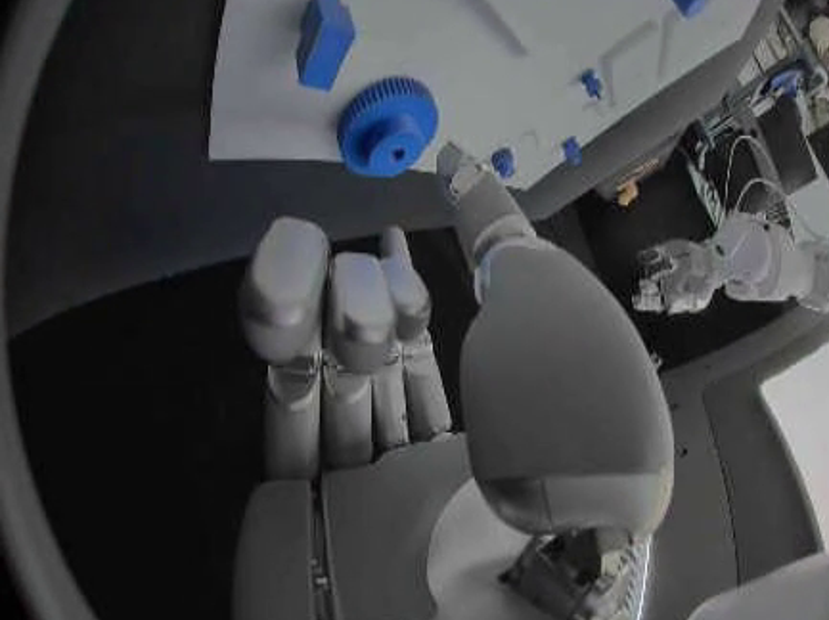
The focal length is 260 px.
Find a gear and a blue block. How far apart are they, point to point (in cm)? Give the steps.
Gear: pixel (391, 129), depth ≈ 12.1 cm
Blue block: pixel (322, 39), depth ≈ 5.8 cm
Gap across the image ≈ 1.0 cm
Depth gap = 12.1 - 5.8 = 6.3 cm
Total distance = sqrt(gap across the image^2 + depth gap^2) = sqrt(1.0^2 + 6.3^2) = 6.4 cm
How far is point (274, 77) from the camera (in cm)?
8.1
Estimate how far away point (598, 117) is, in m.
0.250
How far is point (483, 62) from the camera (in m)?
0.128
